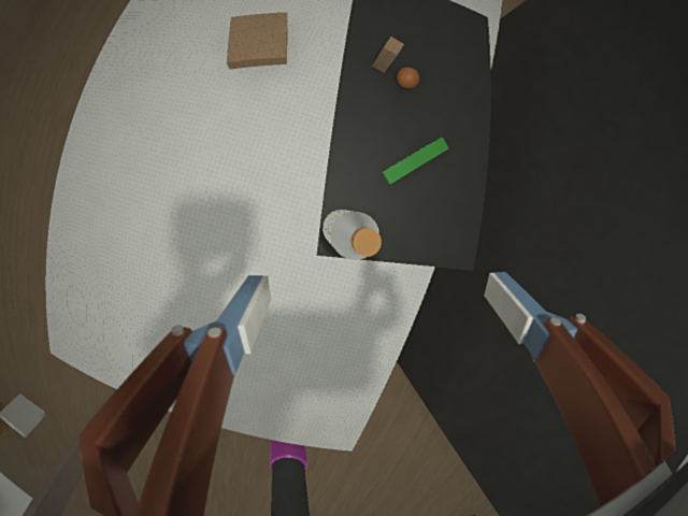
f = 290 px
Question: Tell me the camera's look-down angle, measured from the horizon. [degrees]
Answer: 76

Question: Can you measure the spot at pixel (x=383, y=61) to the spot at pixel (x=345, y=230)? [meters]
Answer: 0.316

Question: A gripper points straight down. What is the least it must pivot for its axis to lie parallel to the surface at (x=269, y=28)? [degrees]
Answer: 90

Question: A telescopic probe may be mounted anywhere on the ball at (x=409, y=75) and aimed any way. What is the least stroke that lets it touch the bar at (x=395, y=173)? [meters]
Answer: 0.104

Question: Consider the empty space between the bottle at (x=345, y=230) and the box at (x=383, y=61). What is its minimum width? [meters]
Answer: 0.264

